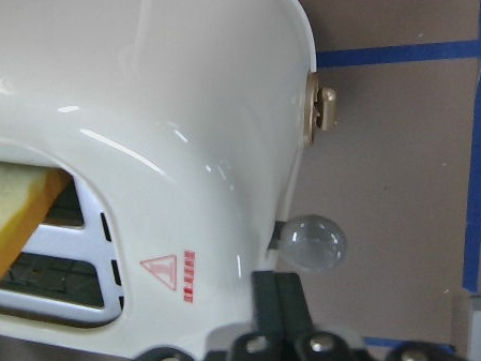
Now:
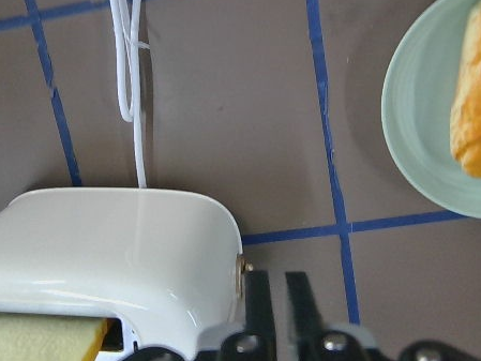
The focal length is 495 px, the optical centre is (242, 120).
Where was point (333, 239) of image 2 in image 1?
[468, 65]
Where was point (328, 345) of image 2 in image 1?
on the gripper
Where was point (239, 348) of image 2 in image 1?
on the gripper
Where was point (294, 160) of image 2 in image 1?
out of view
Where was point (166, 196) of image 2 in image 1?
out of view
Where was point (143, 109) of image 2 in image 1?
out of view
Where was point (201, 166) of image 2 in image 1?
out of view
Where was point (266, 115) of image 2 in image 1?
out of view
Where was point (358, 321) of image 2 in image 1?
out of view
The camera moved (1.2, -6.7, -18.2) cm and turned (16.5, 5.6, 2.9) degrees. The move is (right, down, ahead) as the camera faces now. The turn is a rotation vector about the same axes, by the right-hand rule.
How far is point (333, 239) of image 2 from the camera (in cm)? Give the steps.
Match in image 1: (468, 65)
Lens distortion: small
Without the rotation = (468, 65) rotated by (-16.5, -5.6, -2.9) degrees = (414, 198)
Parallax in x = 414 - 333 = 81 px
Pixels from centre = 414 - 242 = 172 px
Depth = (focal length * move right - pixels from centre * move ahead) / parallax = (495 * 1.2 - 172 * (-18.2)) / 81 = (594 - (-3130.4)) / 81 = 3724.4 / 81 = 46.0 cm
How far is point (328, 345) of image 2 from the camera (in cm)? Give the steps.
Match in image 1: it moves with the camera, so can't triangulate
Depth by eye ≈ 11.2 cm
